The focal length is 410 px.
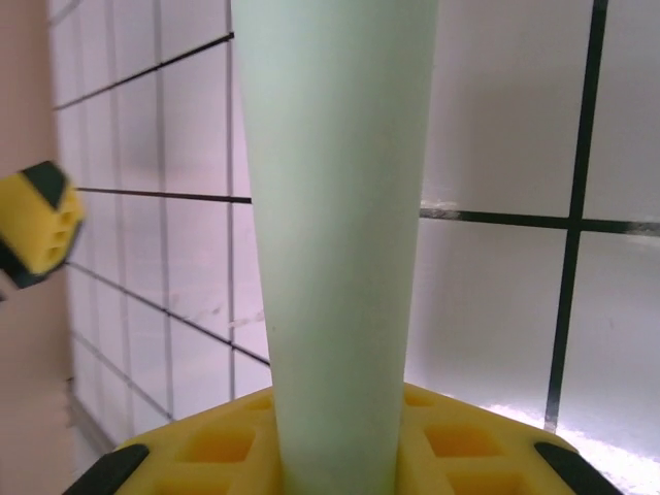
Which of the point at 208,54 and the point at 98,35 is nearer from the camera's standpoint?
the point at 208,54

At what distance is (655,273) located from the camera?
11.8 centimetres

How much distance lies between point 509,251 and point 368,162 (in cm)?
11.3

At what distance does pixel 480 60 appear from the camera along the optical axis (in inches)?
5.77

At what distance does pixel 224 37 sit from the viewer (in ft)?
0.835

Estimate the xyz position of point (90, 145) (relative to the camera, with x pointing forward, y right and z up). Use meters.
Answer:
(0.448, -0.266, 0.118)

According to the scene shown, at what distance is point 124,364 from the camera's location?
43.9cm

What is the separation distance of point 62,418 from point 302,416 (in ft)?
2.402

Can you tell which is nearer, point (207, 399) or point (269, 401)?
point (269, 401)

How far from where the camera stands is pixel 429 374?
0.571ft

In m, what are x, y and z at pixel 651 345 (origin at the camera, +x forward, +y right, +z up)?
(0.120, 0.096, -0.028)

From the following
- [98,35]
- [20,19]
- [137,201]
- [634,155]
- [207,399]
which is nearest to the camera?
[634,155]

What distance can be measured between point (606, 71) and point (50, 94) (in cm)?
63.9

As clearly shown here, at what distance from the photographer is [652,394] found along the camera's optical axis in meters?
0.121

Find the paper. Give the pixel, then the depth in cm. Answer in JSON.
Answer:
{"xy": [340, 205], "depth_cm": 5.2}

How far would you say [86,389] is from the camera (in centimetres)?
56.1

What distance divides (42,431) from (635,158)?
2.550 feet

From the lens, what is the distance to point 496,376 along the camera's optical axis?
0.504 ft
